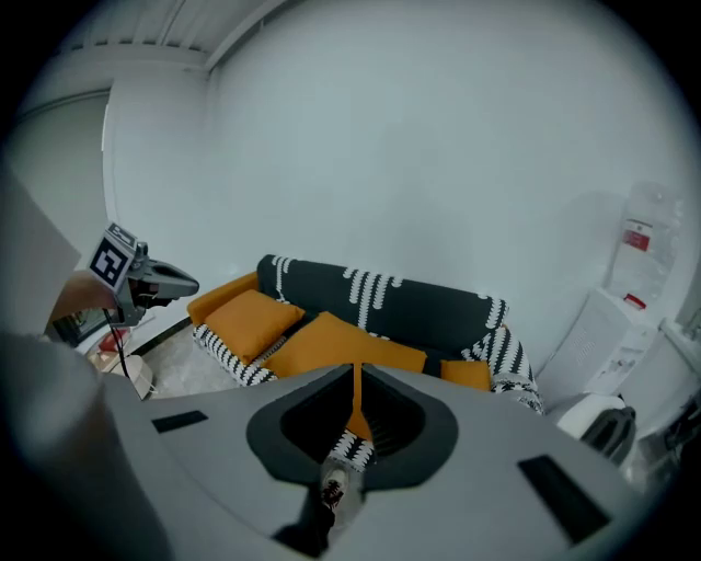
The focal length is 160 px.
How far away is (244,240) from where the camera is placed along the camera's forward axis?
124.0 centimetres

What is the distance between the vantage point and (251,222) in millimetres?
1119

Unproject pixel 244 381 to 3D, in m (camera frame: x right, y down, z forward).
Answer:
(-0.457, 0.415, 0.556)

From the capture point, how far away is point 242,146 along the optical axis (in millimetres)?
874

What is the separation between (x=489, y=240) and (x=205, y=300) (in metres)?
1.499

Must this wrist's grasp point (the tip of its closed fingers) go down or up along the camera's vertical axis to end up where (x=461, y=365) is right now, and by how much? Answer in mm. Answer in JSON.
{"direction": "down", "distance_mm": 231}

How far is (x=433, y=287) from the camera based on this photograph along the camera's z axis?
2.240 feet

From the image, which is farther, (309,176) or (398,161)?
(309,176)

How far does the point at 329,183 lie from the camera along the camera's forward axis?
0.733 m

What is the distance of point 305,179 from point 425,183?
60.9 cm

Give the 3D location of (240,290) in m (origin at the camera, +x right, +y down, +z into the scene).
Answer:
(-0.798, 0.056, 1.027)

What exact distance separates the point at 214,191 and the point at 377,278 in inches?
71.58

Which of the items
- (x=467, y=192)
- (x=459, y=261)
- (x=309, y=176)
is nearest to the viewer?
(x=467, y=192)

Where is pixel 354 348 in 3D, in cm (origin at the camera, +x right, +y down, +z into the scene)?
(0.2, 24.7, 59.0)

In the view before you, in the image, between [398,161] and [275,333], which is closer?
[398,161]

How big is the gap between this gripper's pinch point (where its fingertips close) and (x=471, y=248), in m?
0.684

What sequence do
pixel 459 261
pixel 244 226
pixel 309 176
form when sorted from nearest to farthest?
pixel 459 261, pixel 309 176, pixel 244 226

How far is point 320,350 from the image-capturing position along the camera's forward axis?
0.570 m

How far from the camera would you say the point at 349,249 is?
83.0 cm

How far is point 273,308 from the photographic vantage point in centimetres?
78.4

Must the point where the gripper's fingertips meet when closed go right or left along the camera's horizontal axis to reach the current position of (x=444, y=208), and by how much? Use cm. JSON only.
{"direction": "right", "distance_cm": 35.5}

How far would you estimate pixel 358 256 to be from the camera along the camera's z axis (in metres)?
0.826

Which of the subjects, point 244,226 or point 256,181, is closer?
point 256,181

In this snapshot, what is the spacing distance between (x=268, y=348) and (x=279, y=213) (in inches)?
31.57

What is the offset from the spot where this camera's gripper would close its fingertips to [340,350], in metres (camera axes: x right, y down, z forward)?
(-0.044, 0.193, 0.471)

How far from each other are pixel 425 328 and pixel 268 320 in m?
0.714

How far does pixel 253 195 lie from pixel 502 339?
1632 millimetres
